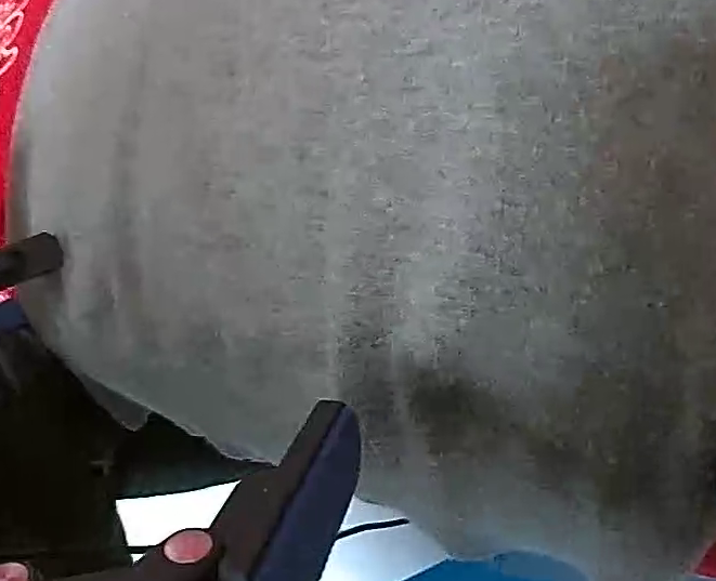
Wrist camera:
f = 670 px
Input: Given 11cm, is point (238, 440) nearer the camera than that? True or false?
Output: false
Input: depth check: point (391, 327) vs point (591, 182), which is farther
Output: point (391, 327)
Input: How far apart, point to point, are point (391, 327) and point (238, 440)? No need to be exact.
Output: roughly 9cm
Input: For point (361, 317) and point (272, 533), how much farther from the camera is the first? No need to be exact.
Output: roughly 7cm
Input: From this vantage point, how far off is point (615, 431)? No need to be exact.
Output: roughly 12cm
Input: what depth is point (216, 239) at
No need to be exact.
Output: roughly 20cm
